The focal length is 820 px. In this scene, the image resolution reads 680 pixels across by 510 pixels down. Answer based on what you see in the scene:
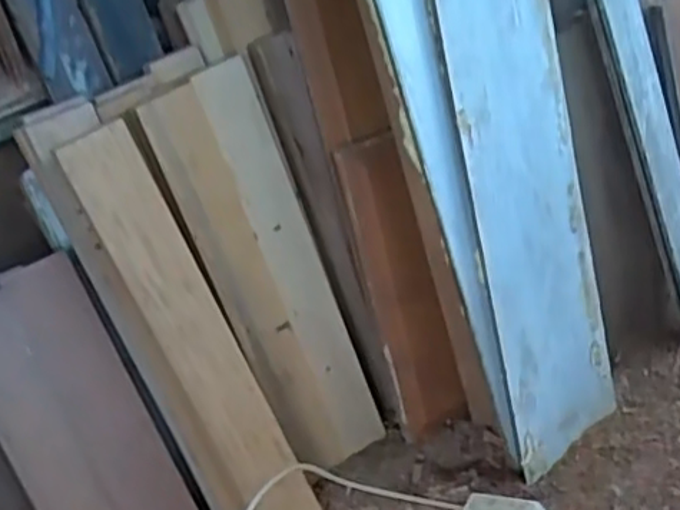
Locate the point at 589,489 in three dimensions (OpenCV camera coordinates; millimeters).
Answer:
(447, 420, 1452)

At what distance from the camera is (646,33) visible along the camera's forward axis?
1451 millimetres

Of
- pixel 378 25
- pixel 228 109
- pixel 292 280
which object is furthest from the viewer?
pixel 292 280

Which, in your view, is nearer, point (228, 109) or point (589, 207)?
point (228, 109)

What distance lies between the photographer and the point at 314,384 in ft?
4.902

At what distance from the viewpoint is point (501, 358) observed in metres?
1.416

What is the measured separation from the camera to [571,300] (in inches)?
59.45

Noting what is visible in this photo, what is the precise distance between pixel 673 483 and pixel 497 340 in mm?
446

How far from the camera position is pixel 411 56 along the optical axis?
1170 mm

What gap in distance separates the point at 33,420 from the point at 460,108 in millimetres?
845

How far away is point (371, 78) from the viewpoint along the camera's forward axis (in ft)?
4.033

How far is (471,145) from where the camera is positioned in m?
1.255

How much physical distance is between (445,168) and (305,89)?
0.267m

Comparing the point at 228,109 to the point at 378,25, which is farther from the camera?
the point at 228,109

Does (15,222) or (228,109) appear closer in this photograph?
(228,109)

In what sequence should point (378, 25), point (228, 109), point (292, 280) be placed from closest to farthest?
point (378, 25)
point (228, 109)
point (292, 280)

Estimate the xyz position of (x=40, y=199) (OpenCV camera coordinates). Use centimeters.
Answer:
(-49.7, -9.2, 138.9)

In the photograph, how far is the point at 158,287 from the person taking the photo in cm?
121.2

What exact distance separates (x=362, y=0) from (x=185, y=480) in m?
0.862

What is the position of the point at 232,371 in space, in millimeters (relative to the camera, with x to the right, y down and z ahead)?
(-170, 185, 1310)

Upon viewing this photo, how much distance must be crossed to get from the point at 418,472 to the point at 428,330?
27.2 centimetres

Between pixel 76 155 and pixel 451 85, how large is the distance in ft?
1.749

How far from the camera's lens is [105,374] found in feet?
4.632
